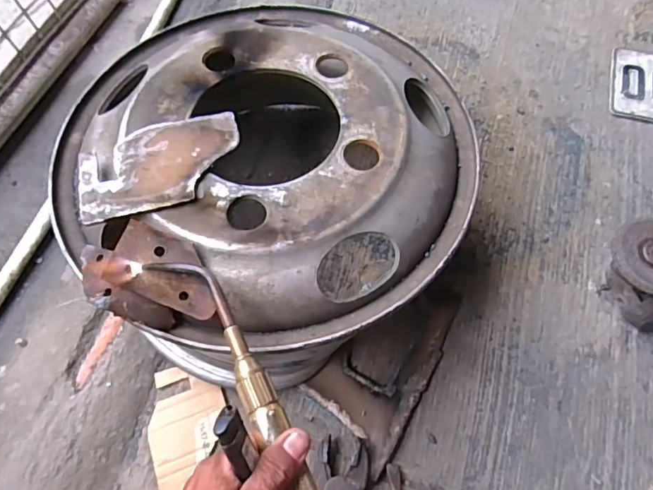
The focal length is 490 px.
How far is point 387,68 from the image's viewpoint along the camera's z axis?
21.00 inches

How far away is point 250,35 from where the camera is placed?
55.5 centimetres

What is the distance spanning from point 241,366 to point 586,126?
25.36 inches

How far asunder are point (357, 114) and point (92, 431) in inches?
18.00

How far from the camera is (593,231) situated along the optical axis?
2.149 ft

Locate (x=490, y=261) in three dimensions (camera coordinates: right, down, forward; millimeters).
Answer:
(218, 22, 644)

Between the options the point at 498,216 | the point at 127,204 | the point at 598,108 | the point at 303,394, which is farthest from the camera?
the point at 598,108

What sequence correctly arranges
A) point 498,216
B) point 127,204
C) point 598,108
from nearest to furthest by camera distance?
1. point 127,204
2. point 498,216
3. point 598,108

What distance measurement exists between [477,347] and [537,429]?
0.11m

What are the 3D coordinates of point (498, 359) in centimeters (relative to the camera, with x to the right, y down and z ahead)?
(20.7, 13.8, 58.7)

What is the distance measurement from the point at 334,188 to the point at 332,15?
294 mm

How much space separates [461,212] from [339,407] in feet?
0.86

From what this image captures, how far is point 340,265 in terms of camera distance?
65.6 centimetres

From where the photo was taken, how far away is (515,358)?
586 mm

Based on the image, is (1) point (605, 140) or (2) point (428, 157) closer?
(2) point (428, 157)

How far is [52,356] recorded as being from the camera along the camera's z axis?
0.60 meters

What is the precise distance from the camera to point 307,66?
53.0 centimetres

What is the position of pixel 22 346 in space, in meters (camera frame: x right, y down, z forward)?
(-0.369, 0.123, 0.621)

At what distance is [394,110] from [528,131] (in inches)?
13.36

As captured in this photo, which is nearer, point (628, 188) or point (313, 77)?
point (313, 77)

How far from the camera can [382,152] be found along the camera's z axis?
47.3cm

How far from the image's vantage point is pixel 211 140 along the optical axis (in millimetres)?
478
